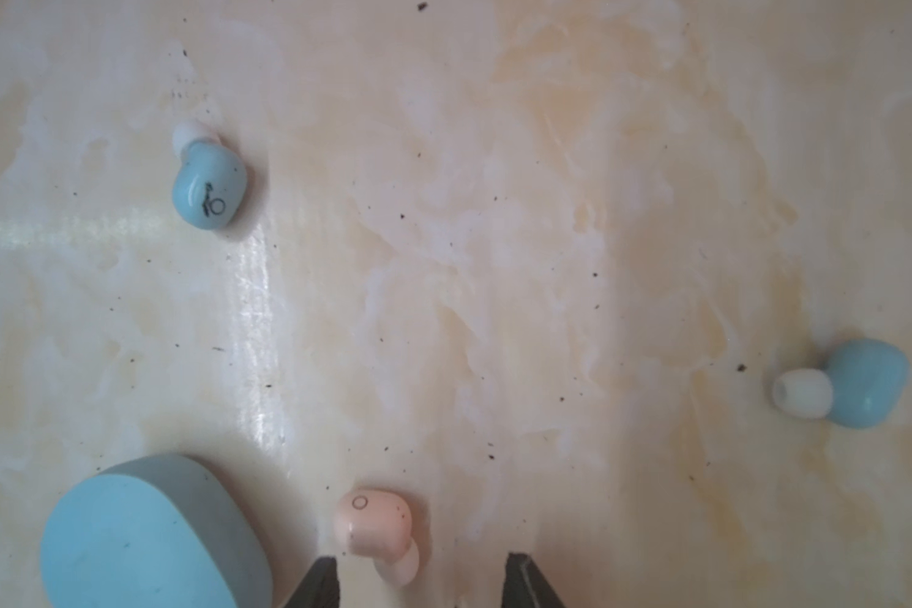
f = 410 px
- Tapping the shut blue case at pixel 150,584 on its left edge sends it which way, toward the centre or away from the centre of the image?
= toward the centre
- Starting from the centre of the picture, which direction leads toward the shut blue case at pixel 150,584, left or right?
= left
